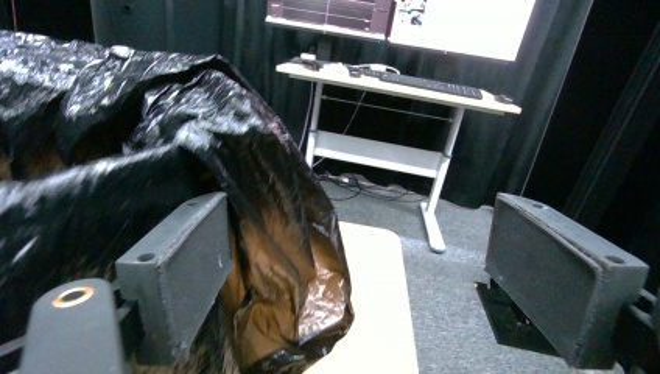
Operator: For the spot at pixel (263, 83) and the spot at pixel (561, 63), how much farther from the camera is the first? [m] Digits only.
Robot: 0.34
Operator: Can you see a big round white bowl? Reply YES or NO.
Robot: NO
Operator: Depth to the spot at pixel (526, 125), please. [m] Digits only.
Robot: 1.88
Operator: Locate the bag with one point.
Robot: (156, 194)
